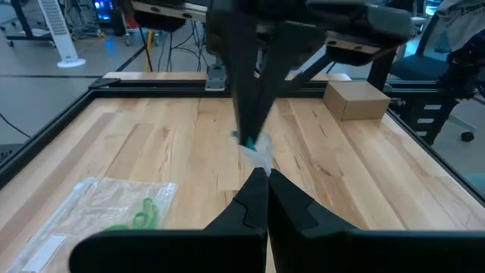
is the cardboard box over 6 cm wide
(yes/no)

yes

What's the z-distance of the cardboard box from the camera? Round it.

54 cm

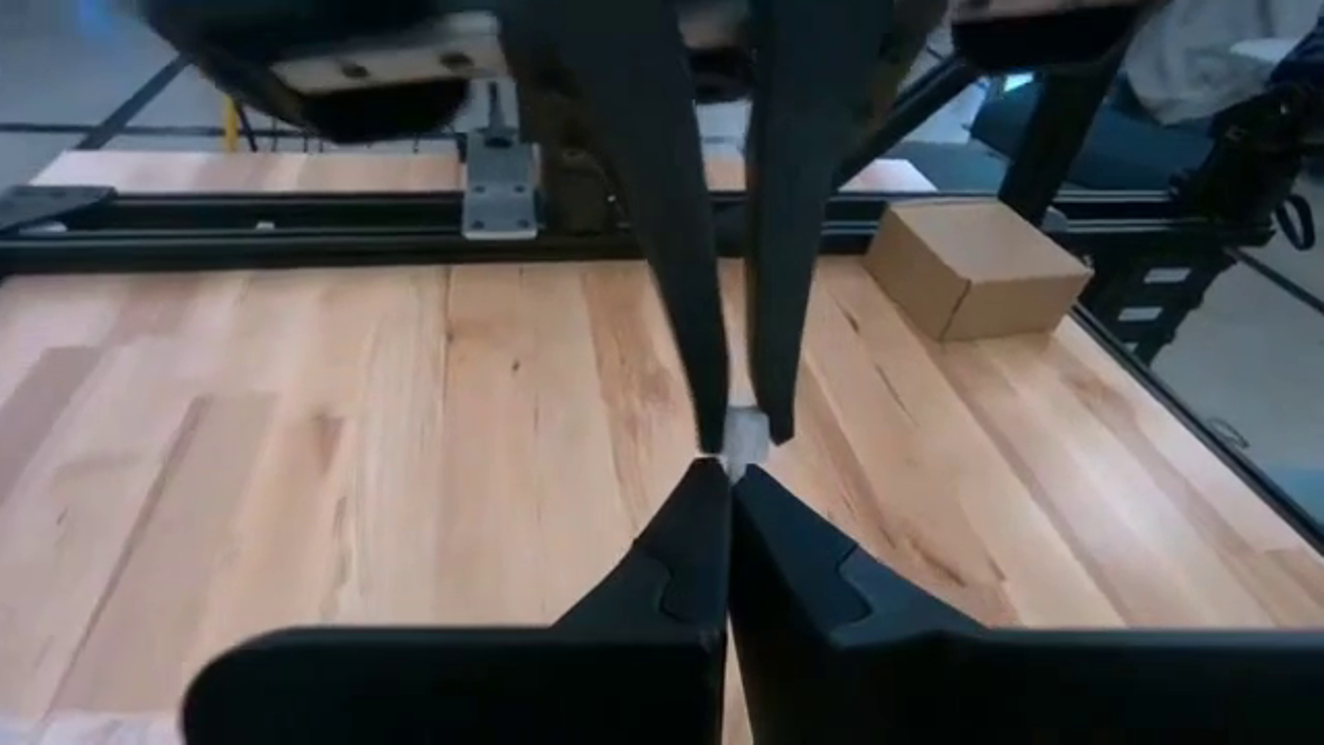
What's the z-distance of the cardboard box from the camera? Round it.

45 cm

